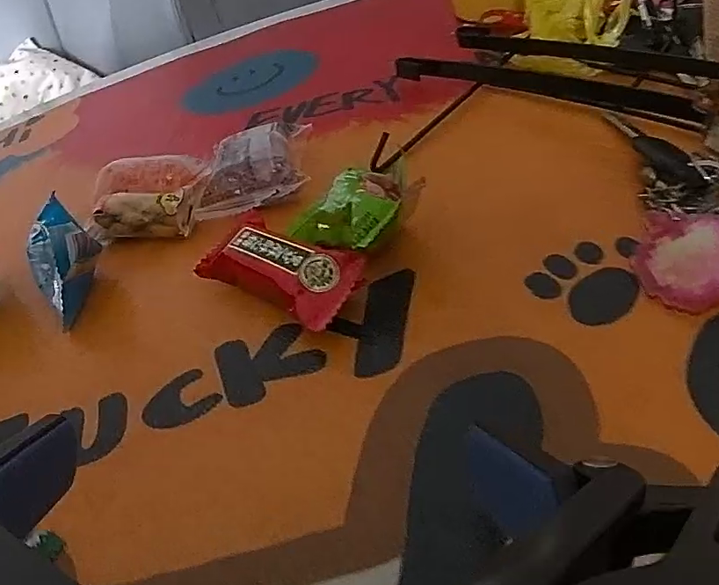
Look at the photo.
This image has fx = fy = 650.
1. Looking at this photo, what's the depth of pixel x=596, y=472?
Pixel x=596, y=472 sits about 9.2 cm away.
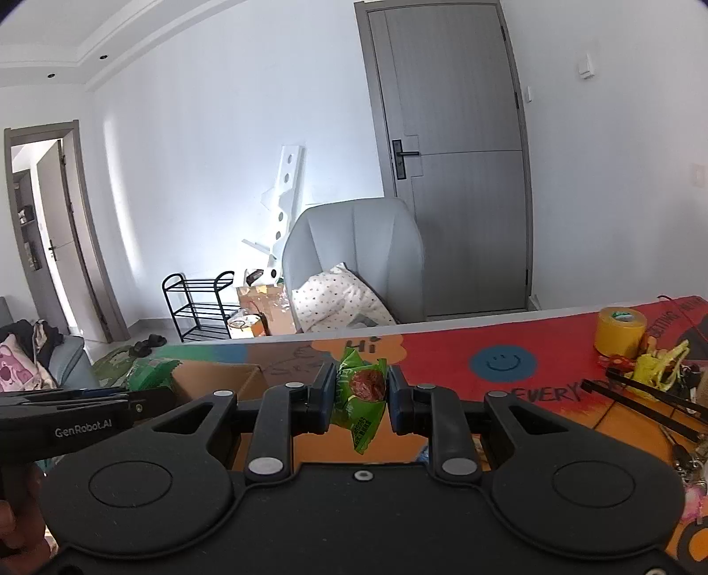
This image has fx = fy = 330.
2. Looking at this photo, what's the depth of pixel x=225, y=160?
Pixel x=225, y=160 sits about 194.0 cm away.
